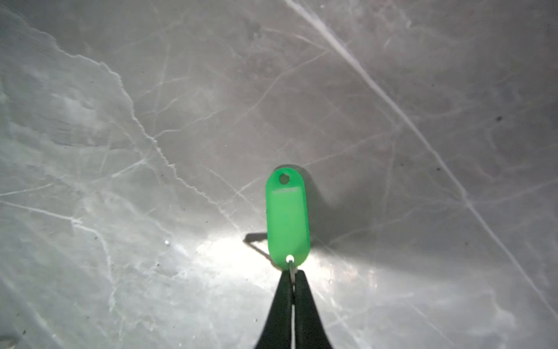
(1) Any idea how wide the green key tag at column 285, row 193 is?
Solution: approx. 2.2 cm
(2) the depth at the green key tag at column 285, row 193?
Solution: approx. 10.5 cm
